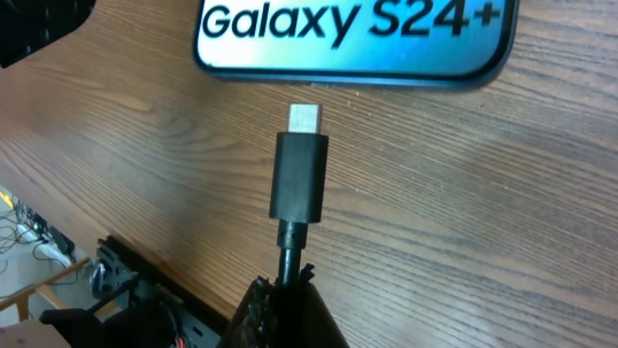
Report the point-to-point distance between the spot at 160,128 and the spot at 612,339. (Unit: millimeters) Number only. 442
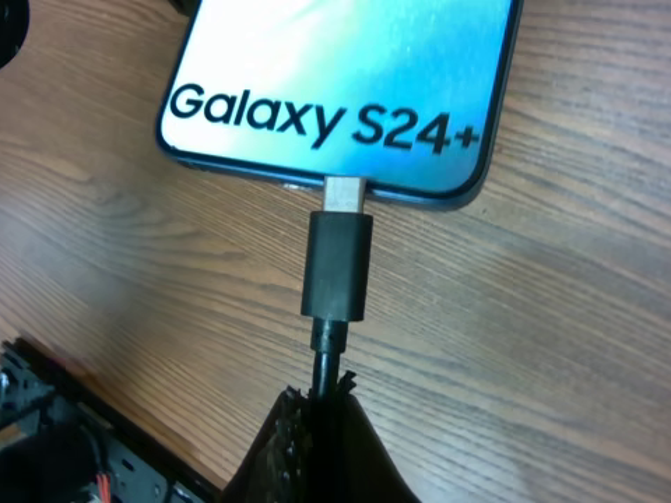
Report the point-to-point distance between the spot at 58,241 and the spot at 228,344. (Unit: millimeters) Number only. 221
